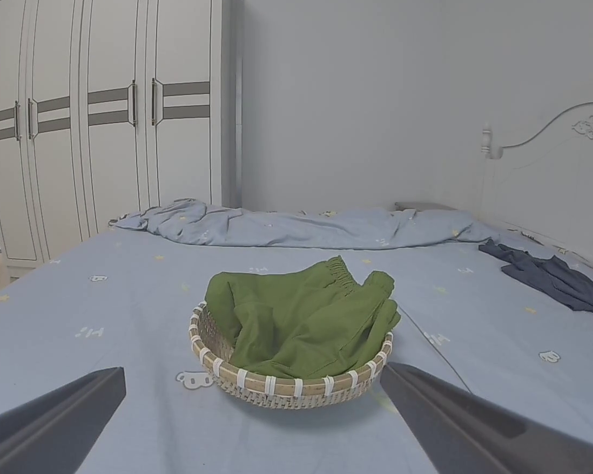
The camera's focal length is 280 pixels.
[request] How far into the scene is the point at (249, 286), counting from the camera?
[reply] 17.6 inches
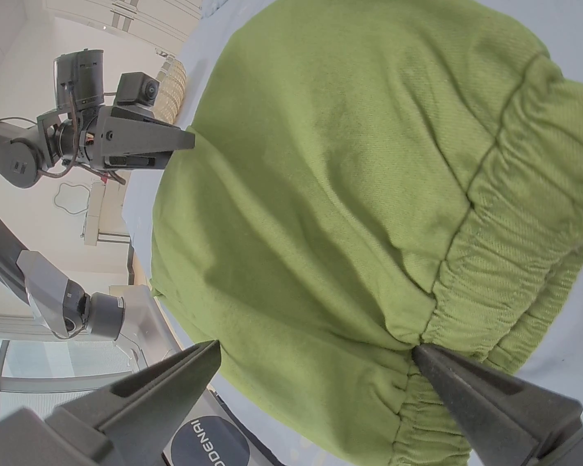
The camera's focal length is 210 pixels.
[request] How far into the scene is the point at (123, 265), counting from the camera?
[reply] 114.5 inches
